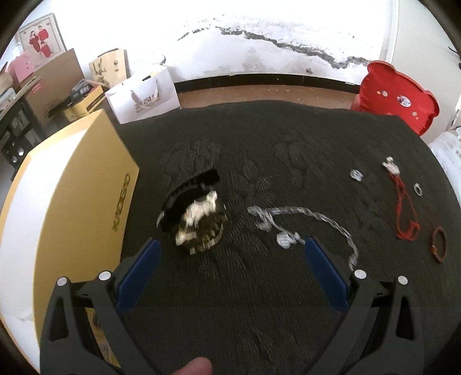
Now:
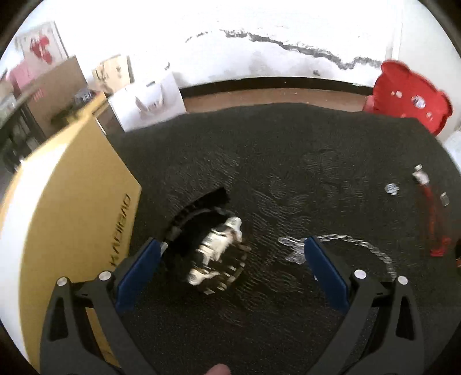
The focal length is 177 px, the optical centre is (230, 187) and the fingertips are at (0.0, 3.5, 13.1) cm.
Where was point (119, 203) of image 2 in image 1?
[121, 181]
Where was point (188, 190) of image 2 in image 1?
[177, 171]
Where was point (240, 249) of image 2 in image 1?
[219, 218]
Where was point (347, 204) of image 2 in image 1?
[311, 185]
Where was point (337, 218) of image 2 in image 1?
[300, 195]
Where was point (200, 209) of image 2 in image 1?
[190, 186]
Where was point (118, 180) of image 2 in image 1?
[121, 162]
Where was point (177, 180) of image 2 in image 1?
[169, 163]
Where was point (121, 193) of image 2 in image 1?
[123, 173]
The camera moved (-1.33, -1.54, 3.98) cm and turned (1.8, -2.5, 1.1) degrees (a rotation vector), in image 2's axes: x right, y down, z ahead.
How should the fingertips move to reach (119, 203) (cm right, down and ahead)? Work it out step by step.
Same point in image 1: (121, 181)
Lens distortion: too large to triangulate
Depth by eye: about 14.6 cm
Right of the camera: about -10.7 cm
Down from the camera: about 1.5 cm
From the fingertips = (right, down, depth) - fingertips = (-10.7, 1.5, 14.6) - (0.0, 3.5, 13.1) = (-10.7, -2.0, 1.5) cm
Between the fingers? no
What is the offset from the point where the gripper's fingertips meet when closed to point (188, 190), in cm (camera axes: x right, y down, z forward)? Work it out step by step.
Same point in image 1: (177, 171)
Lens distortion: too large to triangulate
Depth by eye: about 18.4 cm
Right of the camera = (x - centre x) * depth / focal length = (188 - 230) * 18.4 / 177 = -4.4 cm
Down from the camera = (y - centre y) * depth / focal length = (190 - 187) * 18.4 / 177 = 0.3 cm
From the fingertips = (right, down, depth) - fingertips = (-4.4, 0.3, 18.4) - (0.0, 3.5, 13.1) = (-4.4, -3.2, 5.3) cm
Between the fingers? no
